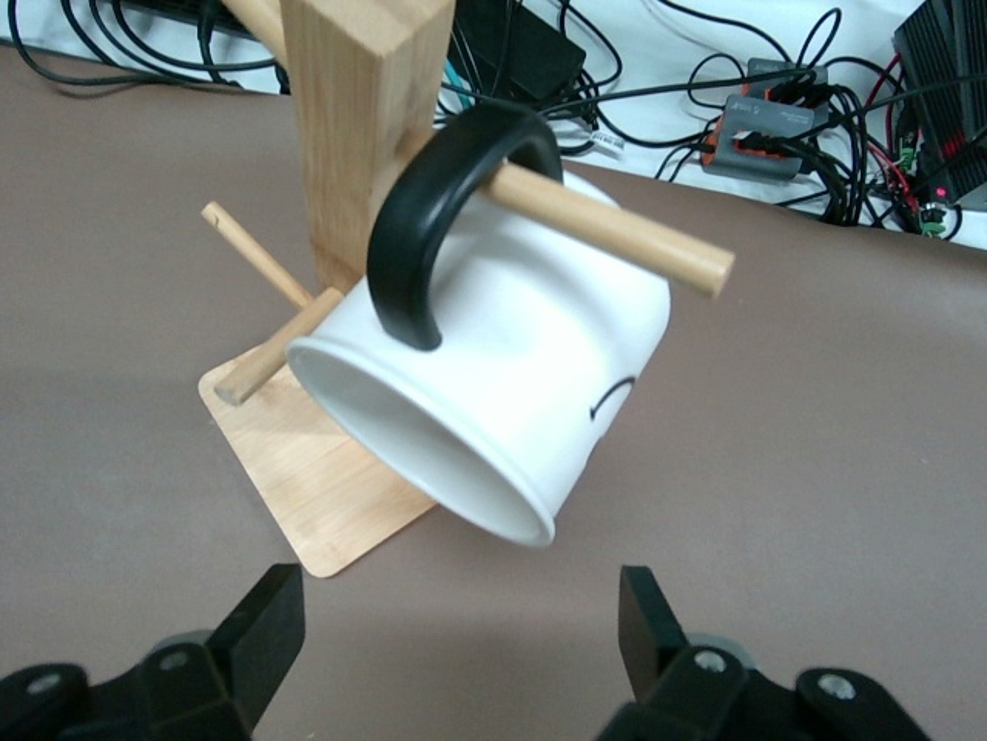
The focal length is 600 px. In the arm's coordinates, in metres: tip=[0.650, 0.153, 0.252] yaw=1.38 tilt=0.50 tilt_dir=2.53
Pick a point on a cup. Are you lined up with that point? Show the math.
Cup: at (511, 386)
Spot straight below the gripper: (403, 603)
Offset right in the image ≈ 0.007 m
Offset up in the image ≈ 0.050 m
Image right, in the arm's axes = (cos(yaw), sin(yaw)) = (cos(1.38), sin(1.38)) = (0.190, 0.982)
Image up, in the arm's axes = (-sin(yaw), cos(yaw)) = (-0.982, 0.190)
Move = offset right × image right + offset up × image up = 0.007 × (0.190, 0.982) + 0.050 × (-0.982, 0.190) = (-0.048, 0.016) m
Target = tip + move = (0.650, 0.153) + (-0.048, 0.016) = (0.602, 0.169) m
Length of the move = √((-0.048)² + 0.016²) = 0.051 m
Lined up (within 0.02 m)? 0.051 ≥ 0.02, so no
